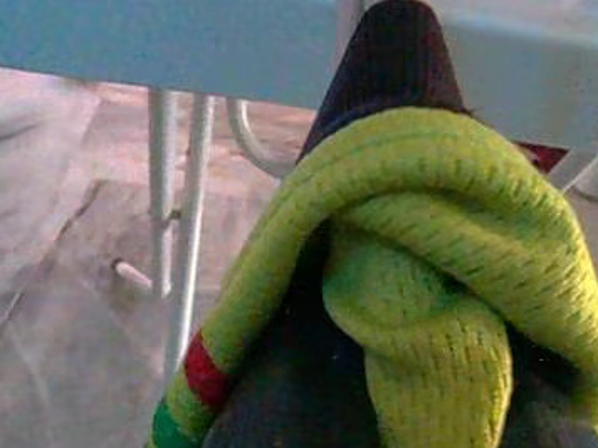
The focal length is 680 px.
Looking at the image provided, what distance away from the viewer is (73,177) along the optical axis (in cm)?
131.0

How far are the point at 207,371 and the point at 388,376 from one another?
2.0 cm

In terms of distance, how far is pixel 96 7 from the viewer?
20.6 cm

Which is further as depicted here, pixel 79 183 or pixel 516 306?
pixel 79 183

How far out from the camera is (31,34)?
0.209 m

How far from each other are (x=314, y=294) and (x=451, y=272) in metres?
0.014

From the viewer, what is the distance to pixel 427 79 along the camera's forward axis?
7.6 cm

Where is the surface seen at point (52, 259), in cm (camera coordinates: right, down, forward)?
(-40.1, 5.8, 112.1)

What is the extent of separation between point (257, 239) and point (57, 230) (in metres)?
1.188

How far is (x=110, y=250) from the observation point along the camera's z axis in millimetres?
1158

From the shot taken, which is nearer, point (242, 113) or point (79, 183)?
point (242, 113)

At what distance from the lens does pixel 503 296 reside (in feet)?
0.196

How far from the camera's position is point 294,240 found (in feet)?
0.204

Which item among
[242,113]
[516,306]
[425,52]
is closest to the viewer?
[516,306]

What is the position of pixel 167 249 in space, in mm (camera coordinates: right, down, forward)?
(-152, 29, 791)

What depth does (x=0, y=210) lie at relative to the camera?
1196 millimetres
